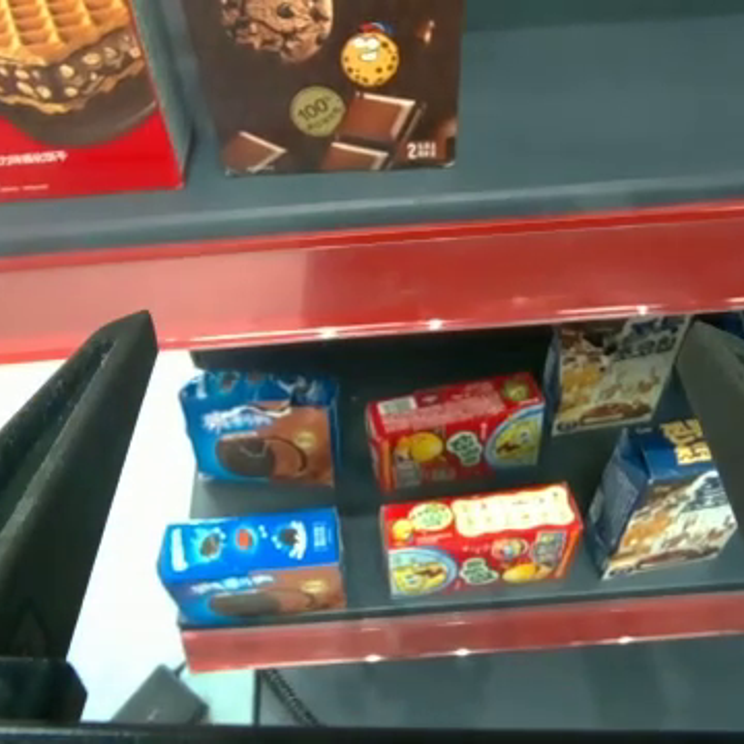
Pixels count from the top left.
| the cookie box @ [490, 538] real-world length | 5.7 in. |
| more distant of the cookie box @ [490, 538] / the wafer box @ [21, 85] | The cookie box. |
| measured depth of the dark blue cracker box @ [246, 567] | 18.6 in. |
